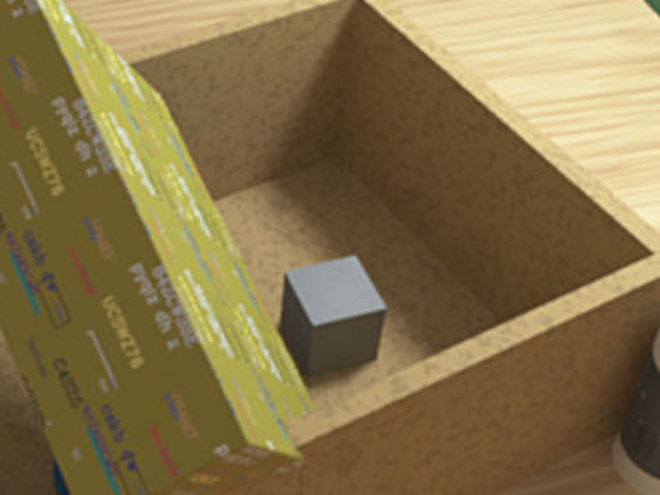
What's the length of the vector from the block seen at (x=331, y=316) to the box seen at (x=96, y=253) in meters?
Answer:
About 0.221 meters
In this picture, how far from the camera is the box seen at (x=96, y=253) in meters?
Answer:
About 0.467 meters
Please estimate how far point (x=523, y=159) lies from point (x=577, y=326). Measure in meters.
Answer:
About 0.116 meters
What depth would a depth sensor at the camera report for the block seen at (x=331, y=316) in meters?
Answer:
About 0.670 meters
How much extra depth does point (x=349, y=323) have over point (x=119, y=419) in meters?
Answer:
About 0.222 meters
